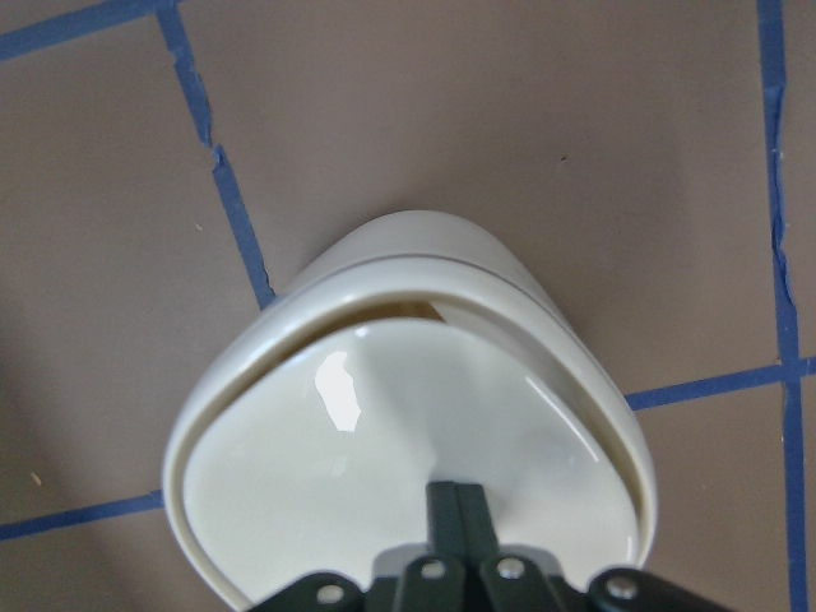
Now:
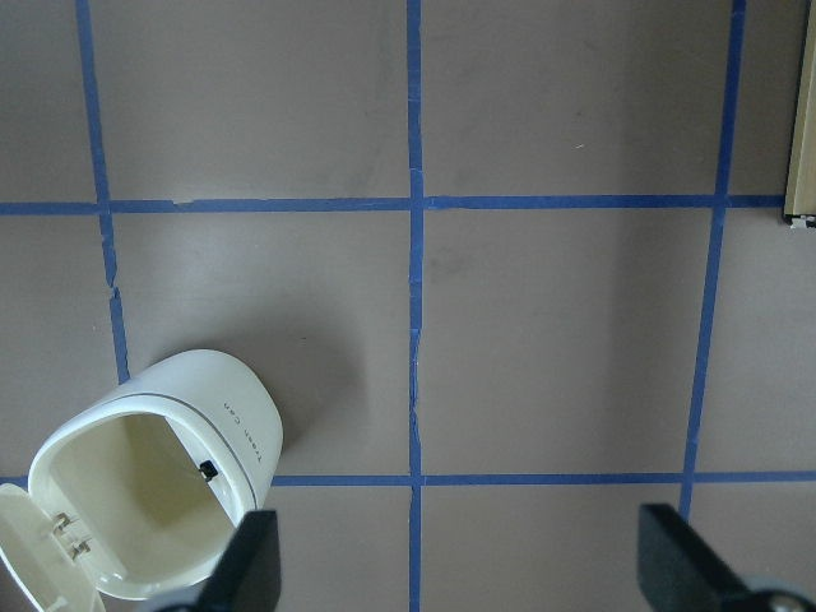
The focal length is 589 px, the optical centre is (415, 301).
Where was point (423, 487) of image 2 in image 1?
[805, 379]
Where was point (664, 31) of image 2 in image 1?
out of view
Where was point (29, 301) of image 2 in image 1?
[85, 207]
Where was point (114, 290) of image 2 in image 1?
[215, 150]
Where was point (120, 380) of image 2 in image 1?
[262, 307]
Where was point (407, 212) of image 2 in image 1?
out of view
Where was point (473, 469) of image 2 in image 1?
out of view
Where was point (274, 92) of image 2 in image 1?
out of view
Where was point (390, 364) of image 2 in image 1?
[730, 167]
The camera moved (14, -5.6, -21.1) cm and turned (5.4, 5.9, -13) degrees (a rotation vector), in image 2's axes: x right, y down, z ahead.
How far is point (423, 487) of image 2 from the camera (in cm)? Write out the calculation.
Same point in image 1: (805, 379)
Lens distortion: small
With the camera's turn undone = (805, 379) rotated by (-5.4, -5.9, 13) degrees = (699, 506)
Shift in x = 699 - 423 = 276 px
Pixels from centre = 699 - 415 = 284 px
Depth = (focal length · move right - pixels from centre · move ahead) / shift = (589 · 14 - 284 · (-21.1)) / 276 = (8246 - (-5992.4)) / 276 = 14238.4 / 276 = 51.6 cm
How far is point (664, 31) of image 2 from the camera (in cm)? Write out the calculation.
Same point in image 1: out of view, so can't triangulate
Depth ≈ 42.9 cm
